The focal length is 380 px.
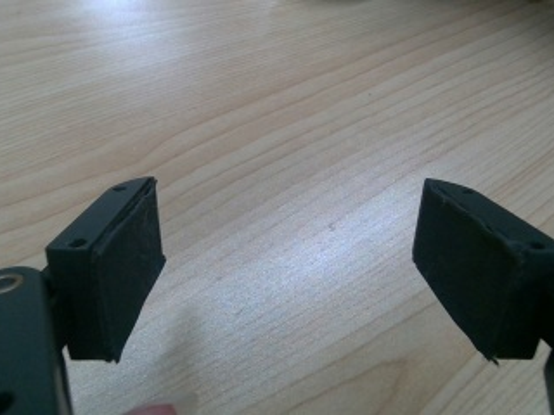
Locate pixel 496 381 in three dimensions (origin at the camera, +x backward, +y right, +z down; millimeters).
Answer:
(-125, 72, 57)

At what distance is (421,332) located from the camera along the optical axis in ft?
0.433

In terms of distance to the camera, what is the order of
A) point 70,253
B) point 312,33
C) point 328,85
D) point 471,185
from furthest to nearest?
point 312,33, point 328,85, point 471,185, point 70,253

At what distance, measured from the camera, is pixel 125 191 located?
0.093m

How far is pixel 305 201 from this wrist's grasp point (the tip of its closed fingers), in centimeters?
5.1

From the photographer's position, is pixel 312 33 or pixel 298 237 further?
pixel 312 33

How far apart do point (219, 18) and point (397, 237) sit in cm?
16.7

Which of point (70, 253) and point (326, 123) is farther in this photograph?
point (326, 123)

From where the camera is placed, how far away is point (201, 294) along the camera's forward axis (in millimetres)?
133

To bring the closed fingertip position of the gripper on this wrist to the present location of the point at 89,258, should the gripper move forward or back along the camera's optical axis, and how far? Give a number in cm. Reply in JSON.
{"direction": "back", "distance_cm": 3.9}

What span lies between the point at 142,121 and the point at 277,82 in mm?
72

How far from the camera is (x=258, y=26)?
22.3 centimetres

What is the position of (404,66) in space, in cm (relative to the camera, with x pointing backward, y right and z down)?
(-21.2, 7.1, -7.9)

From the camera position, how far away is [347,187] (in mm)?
163

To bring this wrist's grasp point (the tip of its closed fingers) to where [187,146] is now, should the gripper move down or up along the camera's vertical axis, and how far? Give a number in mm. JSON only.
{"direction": "up", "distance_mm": 23}

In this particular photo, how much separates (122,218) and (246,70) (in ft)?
0.462

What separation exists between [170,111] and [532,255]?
0.516 feet

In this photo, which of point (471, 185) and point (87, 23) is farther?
point (87, 23)

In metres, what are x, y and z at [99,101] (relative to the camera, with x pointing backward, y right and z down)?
(-0.180, -0.087, -0.052)

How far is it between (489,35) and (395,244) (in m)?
0.171

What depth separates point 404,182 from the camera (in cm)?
16.7

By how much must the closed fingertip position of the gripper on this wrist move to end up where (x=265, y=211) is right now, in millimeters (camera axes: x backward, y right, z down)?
(-46, -6, 6)

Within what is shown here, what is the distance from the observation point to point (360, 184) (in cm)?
16.5

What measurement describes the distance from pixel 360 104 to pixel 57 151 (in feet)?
0.476

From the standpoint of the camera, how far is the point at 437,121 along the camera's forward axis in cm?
19.0

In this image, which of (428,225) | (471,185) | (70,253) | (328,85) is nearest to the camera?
(70,253)

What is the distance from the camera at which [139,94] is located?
0.185 meters
